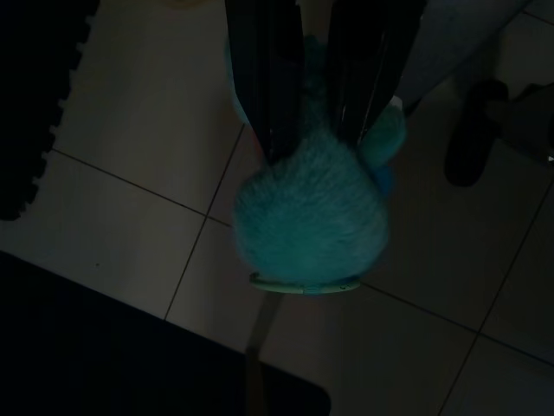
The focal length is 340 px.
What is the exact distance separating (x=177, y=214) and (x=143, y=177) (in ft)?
0.353

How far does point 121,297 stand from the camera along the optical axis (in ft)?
2.446

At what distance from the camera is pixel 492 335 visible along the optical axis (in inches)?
28.37

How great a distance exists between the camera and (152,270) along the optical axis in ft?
2.404

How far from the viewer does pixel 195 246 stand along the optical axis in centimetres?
72.2

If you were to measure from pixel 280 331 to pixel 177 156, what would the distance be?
42.8 cm

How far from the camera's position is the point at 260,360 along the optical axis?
2.425 feet

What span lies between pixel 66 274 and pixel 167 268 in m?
0.232

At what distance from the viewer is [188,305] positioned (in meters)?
0.742

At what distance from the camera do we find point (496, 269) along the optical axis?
69.8 centimetres

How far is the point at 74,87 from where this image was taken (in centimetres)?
70.6

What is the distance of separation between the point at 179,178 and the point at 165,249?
152mm

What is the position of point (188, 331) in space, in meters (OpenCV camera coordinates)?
(-0.196, 0.256, 0.745)

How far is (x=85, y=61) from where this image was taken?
696 mm

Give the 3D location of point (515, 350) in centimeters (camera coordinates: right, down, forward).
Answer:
(50.6, 29.0, 72.2)

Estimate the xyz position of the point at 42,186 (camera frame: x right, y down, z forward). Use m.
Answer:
(-0.514, -0.060, 0.740)

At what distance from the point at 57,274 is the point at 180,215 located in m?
0.315

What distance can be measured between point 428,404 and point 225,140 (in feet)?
2.346
